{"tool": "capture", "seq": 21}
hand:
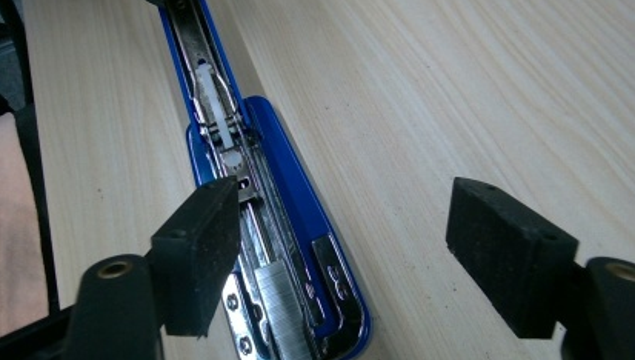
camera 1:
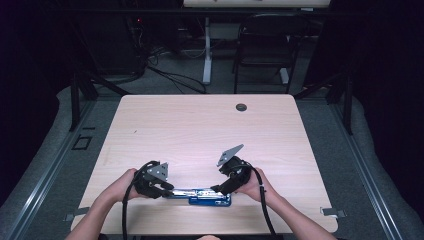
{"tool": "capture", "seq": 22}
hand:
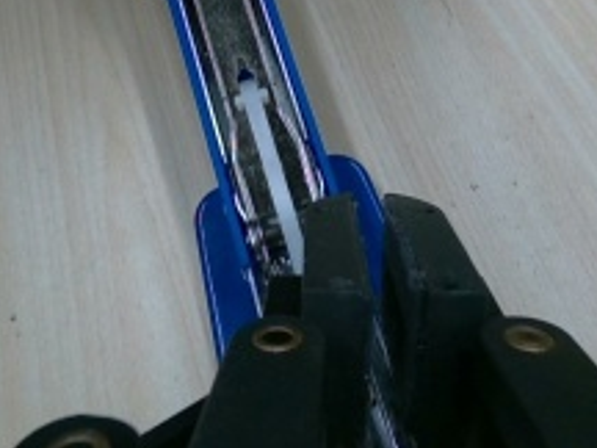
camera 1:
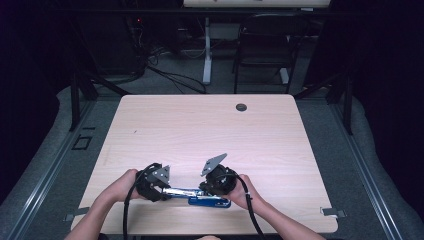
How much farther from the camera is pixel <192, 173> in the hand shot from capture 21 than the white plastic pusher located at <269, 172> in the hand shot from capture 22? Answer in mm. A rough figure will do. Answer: 41 mm.
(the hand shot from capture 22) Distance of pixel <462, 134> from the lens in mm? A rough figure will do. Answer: 172 mm.
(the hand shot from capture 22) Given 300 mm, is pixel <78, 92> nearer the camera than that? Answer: Yep.
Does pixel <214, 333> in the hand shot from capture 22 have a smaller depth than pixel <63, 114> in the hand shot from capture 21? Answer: Yep.
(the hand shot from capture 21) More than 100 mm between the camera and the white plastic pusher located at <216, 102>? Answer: Yep.
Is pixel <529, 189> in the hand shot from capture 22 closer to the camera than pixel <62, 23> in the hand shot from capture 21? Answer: Yep.
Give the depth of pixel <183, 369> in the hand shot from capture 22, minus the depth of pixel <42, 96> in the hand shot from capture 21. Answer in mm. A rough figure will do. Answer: -49 mm.
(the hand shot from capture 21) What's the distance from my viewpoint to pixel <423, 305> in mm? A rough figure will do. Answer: 146 mm.
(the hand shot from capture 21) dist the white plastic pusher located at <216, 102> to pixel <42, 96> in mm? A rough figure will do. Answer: 135 mm.
